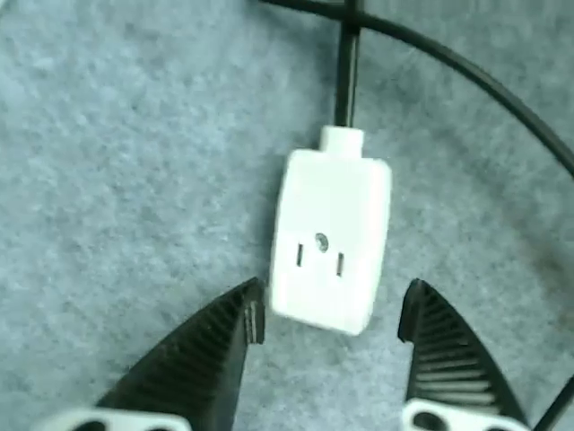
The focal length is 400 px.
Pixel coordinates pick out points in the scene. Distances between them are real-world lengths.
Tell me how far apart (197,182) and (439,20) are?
0.303 feet

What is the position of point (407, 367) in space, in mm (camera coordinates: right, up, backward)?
(43, -59, -158)

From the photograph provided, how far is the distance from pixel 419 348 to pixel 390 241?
56 millimetres

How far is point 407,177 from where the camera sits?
14.0cm

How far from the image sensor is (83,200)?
5.08 inches

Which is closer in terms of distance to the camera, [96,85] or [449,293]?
[96,85]

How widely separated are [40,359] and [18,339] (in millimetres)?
10

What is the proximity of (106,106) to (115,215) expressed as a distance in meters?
0.034

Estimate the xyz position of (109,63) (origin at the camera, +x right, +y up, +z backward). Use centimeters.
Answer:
(-5.5, 4.5, -12.0)

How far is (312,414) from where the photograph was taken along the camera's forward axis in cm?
15.9

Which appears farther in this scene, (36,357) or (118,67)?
(36,357)

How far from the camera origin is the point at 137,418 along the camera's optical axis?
74mm

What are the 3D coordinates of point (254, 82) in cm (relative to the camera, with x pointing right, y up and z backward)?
(-1.3, 4.2, -12.6)

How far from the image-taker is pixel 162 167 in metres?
0.129

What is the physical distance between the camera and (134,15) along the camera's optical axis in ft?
0.386

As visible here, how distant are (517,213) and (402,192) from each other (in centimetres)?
4.4

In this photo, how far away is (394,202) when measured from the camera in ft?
0.463

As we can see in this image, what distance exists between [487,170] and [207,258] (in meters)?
0.102

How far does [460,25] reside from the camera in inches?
5.08

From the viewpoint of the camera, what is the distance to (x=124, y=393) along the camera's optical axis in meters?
0.080

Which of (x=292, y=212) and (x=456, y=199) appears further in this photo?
(x=456, y=199)
